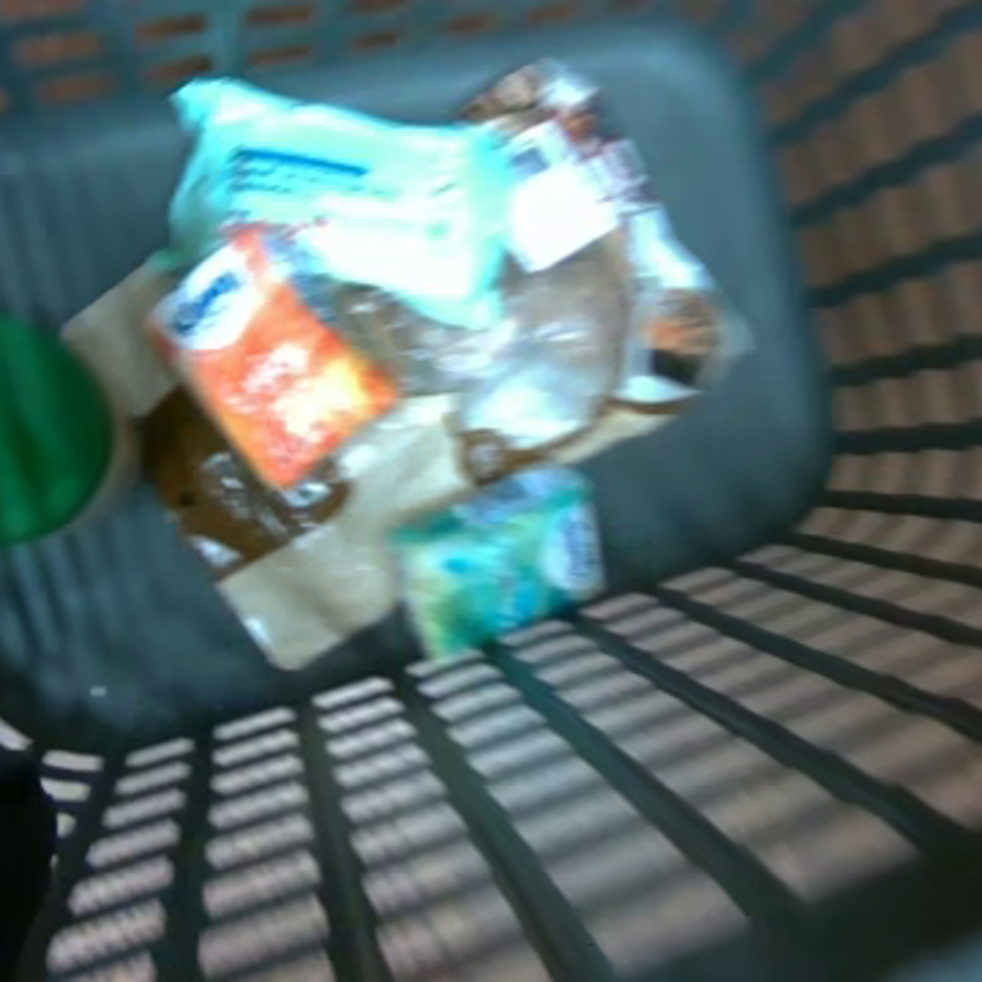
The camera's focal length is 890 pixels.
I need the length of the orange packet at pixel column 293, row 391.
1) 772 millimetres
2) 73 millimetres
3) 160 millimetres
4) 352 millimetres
2

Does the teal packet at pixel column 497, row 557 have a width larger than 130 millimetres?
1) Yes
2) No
2

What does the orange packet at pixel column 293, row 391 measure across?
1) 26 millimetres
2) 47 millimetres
2

